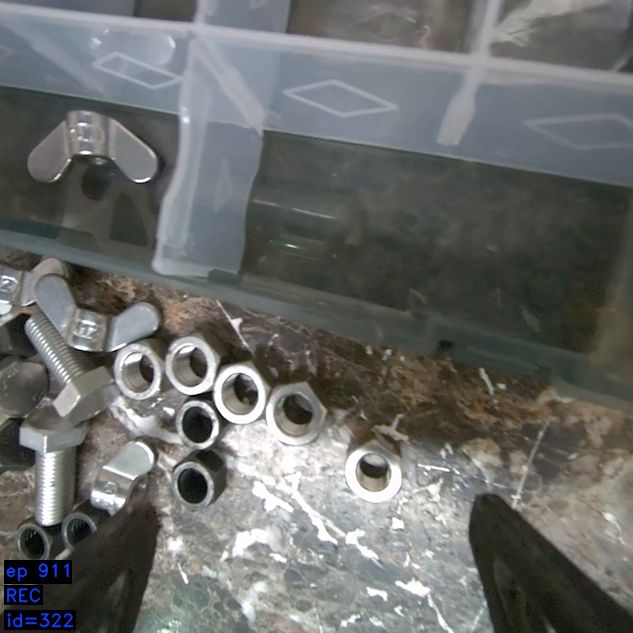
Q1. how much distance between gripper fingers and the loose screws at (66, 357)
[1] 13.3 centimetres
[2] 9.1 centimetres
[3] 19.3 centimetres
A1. 1

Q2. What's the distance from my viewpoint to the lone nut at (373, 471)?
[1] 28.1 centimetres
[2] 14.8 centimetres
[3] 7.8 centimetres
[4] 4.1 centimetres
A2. 2

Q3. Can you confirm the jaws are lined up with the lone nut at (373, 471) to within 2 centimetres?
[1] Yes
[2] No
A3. 2

